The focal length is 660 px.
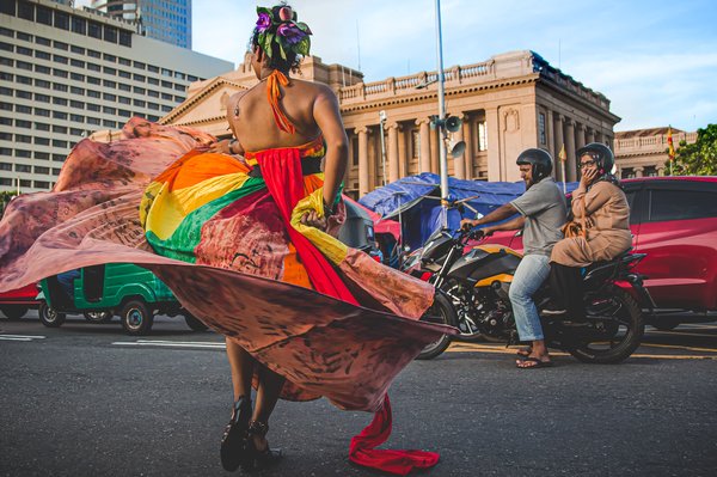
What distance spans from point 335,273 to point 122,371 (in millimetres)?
3891

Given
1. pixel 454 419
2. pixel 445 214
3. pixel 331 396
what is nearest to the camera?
pixel 331 396

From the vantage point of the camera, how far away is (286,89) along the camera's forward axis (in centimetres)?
284

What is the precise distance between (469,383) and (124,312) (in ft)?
22.3

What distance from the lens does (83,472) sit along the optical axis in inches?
110

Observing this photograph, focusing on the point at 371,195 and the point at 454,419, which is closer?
the point at 454,419

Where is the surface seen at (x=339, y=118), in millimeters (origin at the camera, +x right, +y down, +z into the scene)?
(-76, -488, 2688)

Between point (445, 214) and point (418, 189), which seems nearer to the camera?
point (445, 214)

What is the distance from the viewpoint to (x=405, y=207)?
24.8 m

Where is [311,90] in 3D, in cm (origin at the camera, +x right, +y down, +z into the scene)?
(-20, -63, 280)

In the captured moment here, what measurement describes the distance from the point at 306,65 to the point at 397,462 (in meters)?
59.8

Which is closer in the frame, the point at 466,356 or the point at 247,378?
the point at 247,378

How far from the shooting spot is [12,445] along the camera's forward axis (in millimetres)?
3320

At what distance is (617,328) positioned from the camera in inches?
220

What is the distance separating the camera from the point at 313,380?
2.47m

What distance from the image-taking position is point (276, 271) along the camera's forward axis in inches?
101

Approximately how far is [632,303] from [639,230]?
2.06 metres

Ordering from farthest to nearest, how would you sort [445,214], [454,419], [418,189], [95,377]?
[418,189] > [445,214] > [95,377] > [454,419]

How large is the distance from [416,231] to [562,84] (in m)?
34.7

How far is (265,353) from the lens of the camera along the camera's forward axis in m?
2.45

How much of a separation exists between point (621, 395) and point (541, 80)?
49.6 metres

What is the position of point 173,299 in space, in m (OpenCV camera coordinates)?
(-2.81, 0.93, 10.02)

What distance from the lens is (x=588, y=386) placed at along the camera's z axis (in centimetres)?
452
